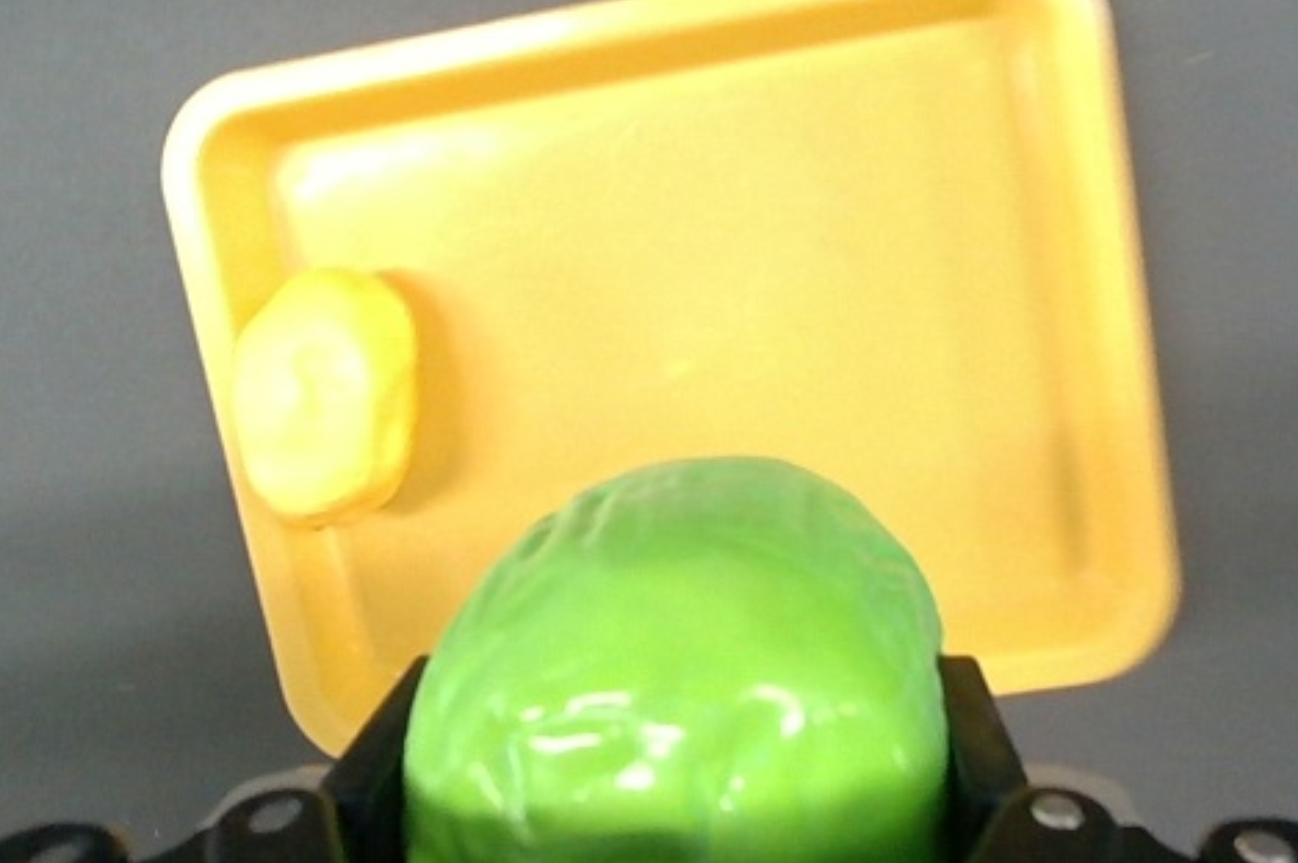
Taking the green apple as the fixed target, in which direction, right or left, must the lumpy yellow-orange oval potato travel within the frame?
right

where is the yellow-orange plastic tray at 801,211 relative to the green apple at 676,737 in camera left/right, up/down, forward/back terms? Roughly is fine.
28 millimeters right, 90 millimeters up and 268 millimeters forward

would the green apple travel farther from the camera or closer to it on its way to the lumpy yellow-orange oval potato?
farther

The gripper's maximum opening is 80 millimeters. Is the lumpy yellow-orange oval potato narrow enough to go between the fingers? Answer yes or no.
yes

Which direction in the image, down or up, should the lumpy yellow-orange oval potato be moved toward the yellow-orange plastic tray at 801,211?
up

